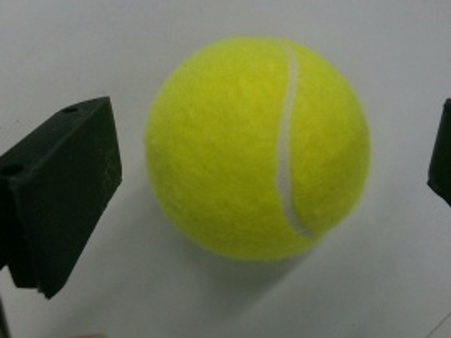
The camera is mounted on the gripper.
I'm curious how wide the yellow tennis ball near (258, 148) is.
~5.9 cm

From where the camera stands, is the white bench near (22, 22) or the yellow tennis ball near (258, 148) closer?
the yellow tennis ball

